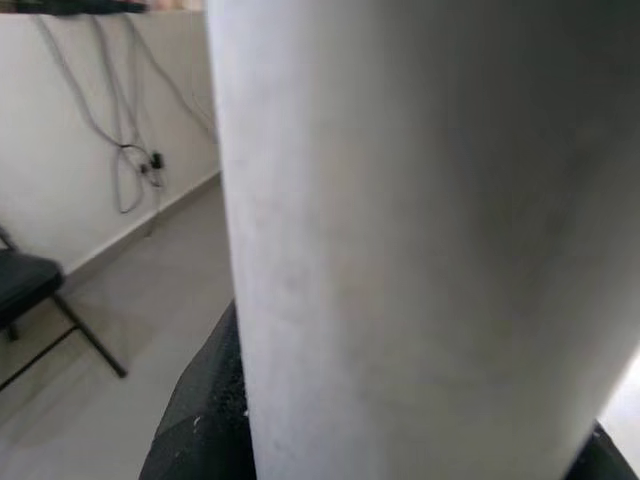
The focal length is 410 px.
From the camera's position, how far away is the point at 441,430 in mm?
62

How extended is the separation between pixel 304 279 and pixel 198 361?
0.105ft

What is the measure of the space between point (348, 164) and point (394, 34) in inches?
0.68

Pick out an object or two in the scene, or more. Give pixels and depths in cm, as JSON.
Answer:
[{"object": "leg", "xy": [399, 240], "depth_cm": 5.5}]

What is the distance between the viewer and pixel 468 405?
0.060 m

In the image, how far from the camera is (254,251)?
2.53 inches

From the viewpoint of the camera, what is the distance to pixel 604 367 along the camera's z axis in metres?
0.061

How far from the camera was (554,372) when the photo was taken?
58 mm

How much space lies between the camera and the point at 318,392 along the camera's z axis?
0.211ft

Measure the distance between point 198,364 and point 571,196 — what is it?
68 mm

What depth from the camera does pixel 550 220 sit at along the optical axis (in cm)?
5.5

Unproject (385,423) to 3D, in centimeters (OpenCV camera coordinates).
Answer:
(1.0, 2.9, 6.3)

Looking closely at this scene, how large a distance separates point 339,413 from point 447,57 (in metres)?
0.054

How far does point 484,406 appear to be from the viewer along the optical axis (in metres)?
0.059

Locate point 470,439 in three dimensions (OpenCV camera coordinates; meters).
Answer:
(0.023, 0.031, 0.062)
